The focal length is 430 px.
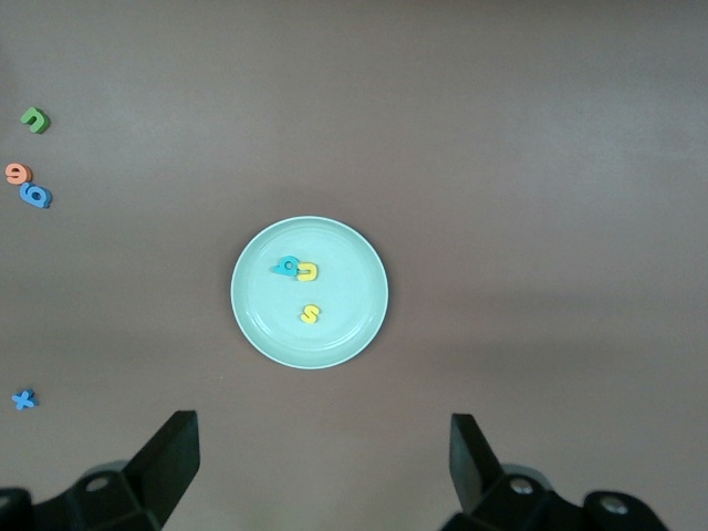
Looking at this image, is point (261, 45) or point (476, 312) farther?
point (476, 312)

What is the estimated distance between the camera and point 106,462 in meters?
0.609

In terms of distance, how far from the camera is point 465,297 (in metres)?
0.571

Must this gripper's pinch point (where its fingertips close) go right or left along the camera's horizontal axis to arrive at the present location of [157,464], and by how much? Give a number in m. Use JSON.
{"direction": "left", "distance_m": 0.045}

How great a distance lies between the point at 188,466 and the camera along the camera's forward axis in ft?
0.459

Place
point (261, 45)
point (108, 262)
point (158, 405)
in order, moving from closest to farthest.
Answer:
1. point (261, 45)
2. point (108, 262)
3. point (158, 405)

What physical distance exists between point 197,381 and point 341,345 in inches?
8.15

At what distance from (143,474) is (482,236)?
506 mm

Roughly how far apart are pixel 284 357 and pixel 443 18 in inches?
18.37

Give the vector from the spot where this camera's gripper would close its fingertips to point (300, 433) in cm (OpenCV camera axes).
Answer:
(-6.9, 17.5, 44.0)

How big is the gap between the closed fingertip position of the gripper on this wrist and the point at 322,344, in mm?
411

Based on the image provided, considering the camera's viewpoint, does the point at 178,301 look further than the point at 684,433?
No

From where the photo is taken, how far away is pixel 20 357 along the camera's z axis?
0.579m

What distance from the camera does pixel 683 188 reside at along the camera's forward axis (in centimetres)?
55.0

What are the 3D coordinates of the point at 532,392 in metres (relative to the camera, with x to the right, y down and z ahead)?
(0.246, 0.175, 0.597)

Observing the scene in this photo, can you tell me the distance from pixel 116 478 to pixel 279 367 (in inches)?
19.08

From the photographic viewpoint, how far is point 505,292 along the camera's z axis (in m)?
0.571

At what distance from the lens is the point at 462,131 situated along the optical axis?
0.534 metres

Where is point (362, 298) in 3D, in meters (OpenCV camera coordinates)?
(0.007, 0.040, 0.561)

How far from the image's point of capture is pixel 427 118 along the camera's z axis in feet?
1.743

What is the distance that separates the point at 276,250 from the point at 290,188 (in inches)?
3.18

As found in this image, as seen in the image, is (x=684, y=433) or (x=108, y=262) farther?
(x=684, y=433)

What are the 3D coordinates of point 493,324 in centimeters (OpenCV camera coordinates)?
(18.5, 7.8, 57.8)

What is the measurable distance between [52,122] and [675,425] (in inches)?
36.68

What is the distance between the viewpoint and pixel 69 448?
1.981 ft

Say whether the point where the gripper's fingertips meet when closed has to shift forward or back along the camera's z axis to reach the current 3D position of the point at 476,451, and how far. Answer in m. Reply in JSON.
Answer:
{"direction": "back", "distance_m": 0.043}

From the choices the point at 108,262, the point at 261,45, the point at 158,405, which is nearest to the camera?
the point at 261,45
